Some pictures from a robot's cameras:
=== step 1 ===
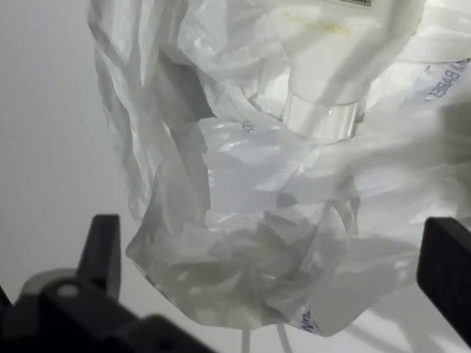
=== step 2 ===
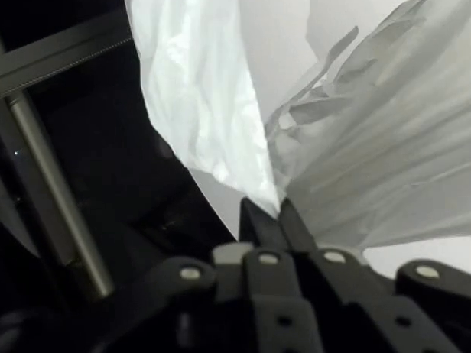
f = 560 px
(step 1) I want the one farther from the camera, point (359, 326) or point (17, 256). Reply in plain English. Of the pair point (359, 326) and point (17, 256), the one farther out is point (17, 256).
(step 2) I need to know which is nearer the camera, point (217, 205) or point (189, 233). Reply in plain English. Looking at point (217, 205) and point (189, 233), what sits nearer the lens is point (217, 205).
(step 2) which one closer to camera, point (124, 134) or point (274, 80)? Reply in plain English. From the camera's viewpoint, the closer of point (124, 134) and point (274, 80) is point (274, 80).
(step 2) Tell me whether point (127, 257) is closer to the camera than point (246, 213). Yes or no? No.
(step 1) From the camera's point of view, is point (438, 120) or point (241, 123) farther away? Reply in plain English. Looking at point (241, 123) and point (438, 120), the one further back is point (241, 123).
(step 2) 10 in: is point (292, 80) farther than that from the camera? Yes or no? Yes.
